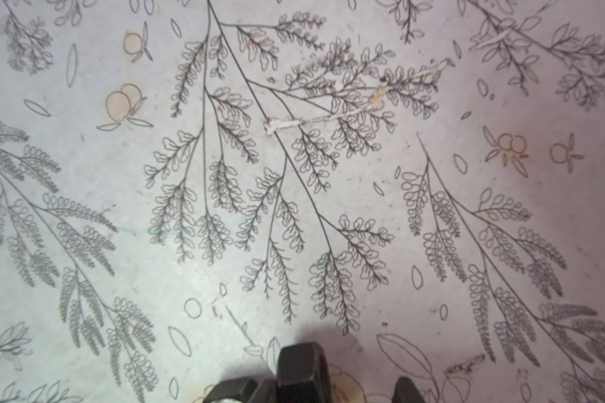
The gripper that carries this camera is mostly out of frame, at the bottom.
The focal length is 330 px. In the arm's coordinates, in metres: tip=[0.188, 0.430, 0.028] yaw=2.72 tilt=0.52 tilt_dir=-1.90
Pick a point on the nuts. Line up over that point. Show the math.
Nuts: at (302, 386)
Where the gripper would land: (332, 395)
Error right in the picture ≈ -0.008 m
Error up in the picture ≈ 0.005 m
Picture right, in the arm's axes = (cos(yaw), sin(yaw)) = (cos(2.72), sin(2.72)) = (-0.912, 0.409)
Picture up, in the arm's axes = (-sin(yaw), cos(yaw)) = (-0.409, -0.912)
Move = error right × picture right + error up × picture up = -0.008 × (-0.912, 0.409) + 0.005 × (-0.409, -0.912) = (0.005, -0.008) m
Goal = tip + move = (0.188, 0.430) + (0.005, -0.008) = (0.193, 0.422) m
Length of the move = √(0.005² + (-0.008)²) = 0.009 m
Lined up to begin with (within 0.02 m)? 0.009 < 0.02, so yes
